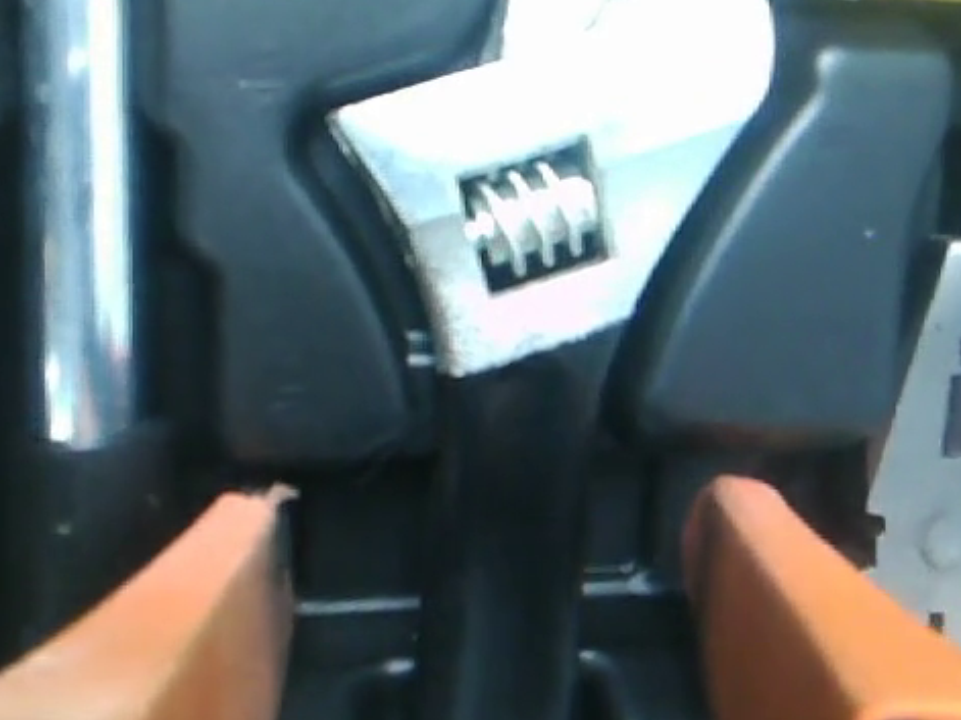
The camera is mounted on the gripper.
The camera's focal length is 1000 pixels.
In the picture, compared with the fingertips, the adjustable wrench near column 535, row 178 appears higher.
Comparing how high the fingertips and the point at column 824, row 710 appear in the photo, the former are higher.
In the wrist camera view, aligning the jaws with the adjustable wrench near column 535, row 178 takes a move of 0.00 meters to the right and 0.04 meters up.
